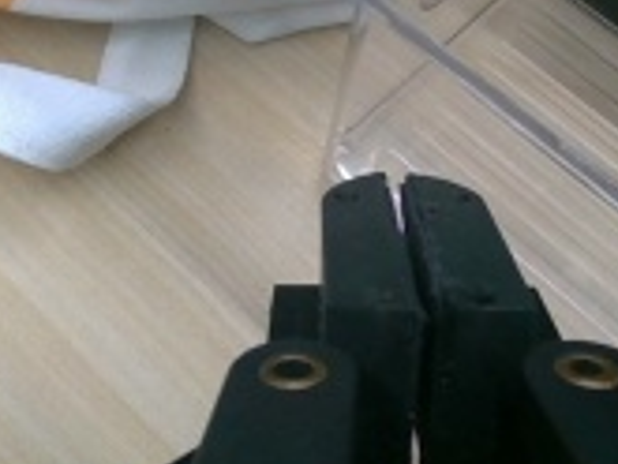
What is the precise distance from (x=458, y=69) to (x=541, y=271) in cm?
6.2

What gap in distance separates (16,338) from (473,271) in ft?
0.460

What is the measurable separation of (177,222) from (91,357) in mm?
39

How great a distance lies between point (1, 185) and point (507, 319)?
0.537ft

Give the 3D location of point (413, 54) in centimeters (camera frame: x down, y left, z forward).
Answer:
(-5.2, -3.1, 23.5)

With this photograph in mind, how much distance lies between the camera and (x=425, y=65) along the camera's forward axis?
234 millimetres

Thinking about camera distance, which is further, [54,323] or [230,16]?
[230,16]

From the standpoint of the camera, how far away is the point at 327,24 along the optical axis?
23.0 cm

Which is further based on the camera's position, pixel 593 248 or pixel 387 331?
pixel 593 248

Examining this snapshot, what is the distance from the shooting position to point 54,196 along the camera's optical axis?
0.207 meters

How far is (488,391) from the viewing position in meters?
0.077

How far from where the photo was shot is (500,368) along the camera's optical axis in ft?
0.252

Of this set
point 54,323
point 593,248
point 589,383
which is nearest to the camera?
point 589,383

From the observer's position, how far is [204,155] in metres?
0.216

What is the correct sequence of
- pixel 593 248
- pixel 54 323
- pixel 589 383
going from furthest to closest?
pixel 593 248 > pixel 54 323 > pixel 589 383

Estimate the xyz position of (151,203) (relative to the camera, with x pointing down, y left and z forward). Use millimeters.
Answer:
(-7, 40, 209)

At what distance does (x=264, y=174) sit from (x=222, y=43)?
43 mm

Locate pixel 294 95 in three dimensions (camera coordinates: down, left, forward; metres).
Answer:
(-0.038, 0.004, 0.226)

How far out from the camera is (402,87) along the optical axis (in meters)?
0.230

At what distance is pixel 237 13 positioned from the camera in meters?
0.221

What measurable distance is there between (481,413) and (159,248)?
13.8 centimetres

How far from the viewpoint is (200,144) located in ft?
0.711

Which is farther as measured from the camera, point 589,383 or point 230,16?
point 230,16
